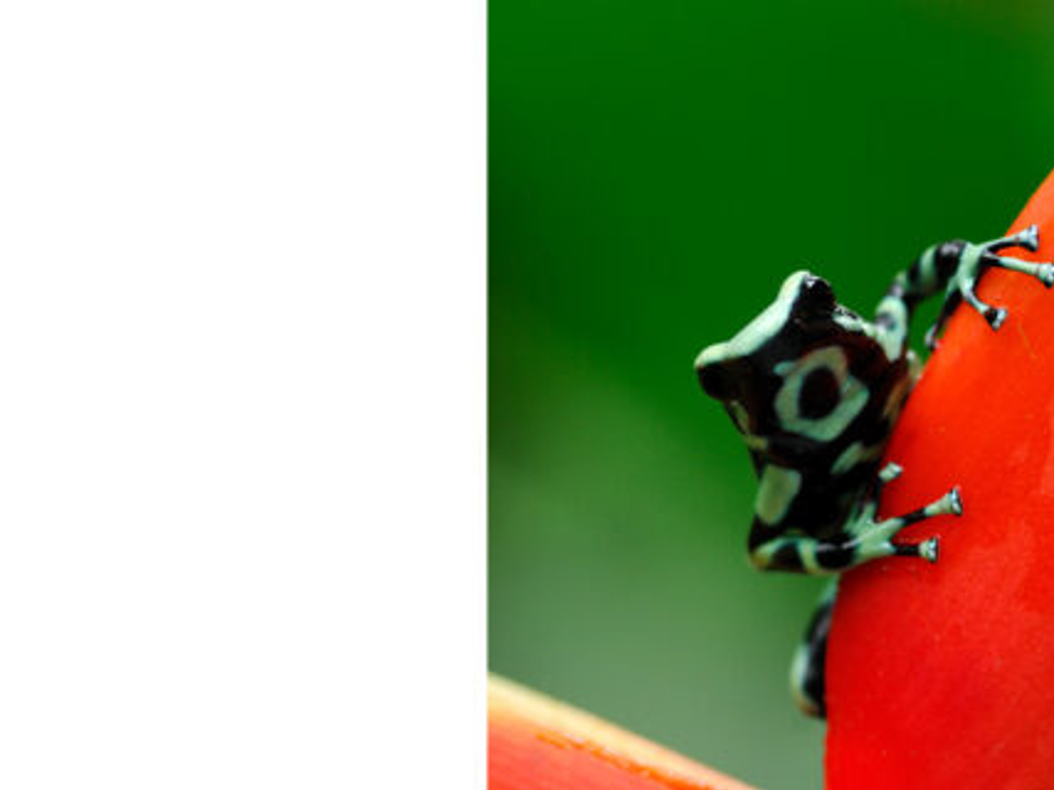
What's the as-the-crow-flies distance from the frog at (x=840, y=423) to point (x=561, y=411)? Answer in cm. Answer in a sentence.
distance from the frog at (x=840, y=423) to point (x=561, y=411) is roughly 2.1 centimetres
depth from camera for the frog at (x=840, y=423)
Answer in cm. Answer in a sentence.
The image puts the frog at (x=840, y=423) at a depth of 17.3 centimetres.
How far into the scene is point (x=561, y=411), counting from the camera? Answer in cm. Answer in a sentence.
The estimated depth of point (x=561, y=411) from the camera is 18.3 centimetres.
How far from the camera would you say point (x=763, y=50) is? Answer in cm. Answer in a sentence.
The camera is separated from point (x=763, y=50) by 18.3 centimetres.
